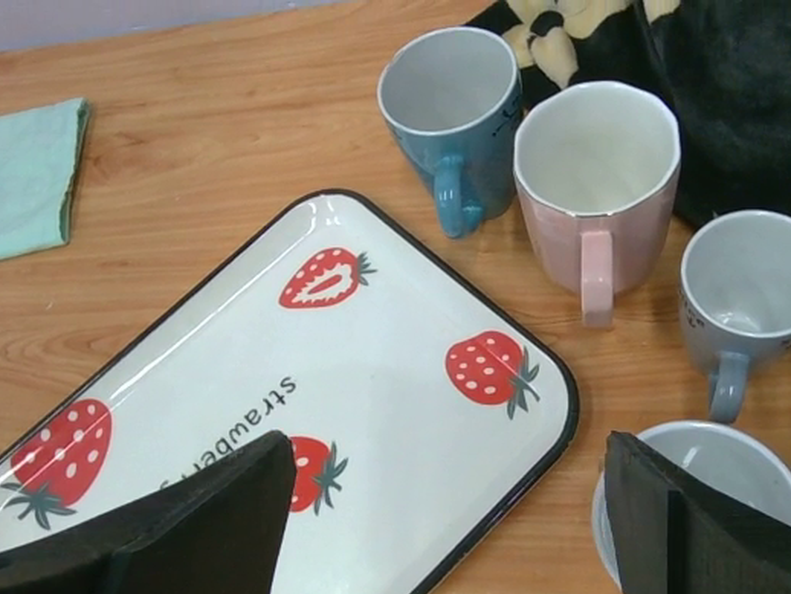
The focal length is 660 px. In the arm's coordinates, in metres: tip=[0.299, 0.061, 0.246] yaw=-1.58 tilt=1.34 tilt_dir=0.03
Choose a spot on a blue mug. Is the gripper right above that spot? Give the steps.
Blue mug: pixel (449, 77)
Spot straight below the gripper: (538, 592)
Error right in the image ≈ -0.034 m
Error up in the image ≈ 0.283 m
Image right, in the arm's axes = (cos(yaw), sin(yaw)) = (cos(-1.58), sin(-1.58)) = (-0.009, -1.000)
Image up, in the arm's axes = (-sin(yaw), cos(yaw)) = (1.000, -0.009)
Move = error right × image right + error up × image up = -0.034 × (-0.009, -1.000) + 0.283 × (1.000, -0.009) = (0.283, 0.031) m
Goal = tip + move = (0.299, 0.061) + (0.283, 0.031) = (0.582, 0.092) m
Distance to move = √(0.283² + 0.031²) = 0.285 m
Lined up (within 0.02 m)? 0.285 ≥ 0.02, so no
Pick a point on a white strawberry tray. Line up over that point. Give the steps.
White strawberry tray: pixel (338, 344)
Spot straight below the gripper: (538, 592)
Error right in the image ≈ -0.124 m
Error up in the image ≈ 0.157 m
Image right, in the arm's axes = (cos(yaw), sin(yaw)) = (cos(-1.58), sin(-1.58)) = (-0.009, -1.000)
Image up, in the arm's axes = (-sin(yaw), cos(yaw)) = (1.000, -0.009)
Move = error right × image right + error up × image up = -0.124 × (-0.009, -1.000) + 0.157 × (1.000, -0.009) = (0.158, 0.123) m
Goal = tip + move = (0.299, 0.061) + (0.158, 0.123) = (0.457, 0.184) m
Distance to move = √(0.158² + 0.123²) = 0.200 m
Lined up before moving (within 0.02 m)? 0.200 ≥ 0.02, so no
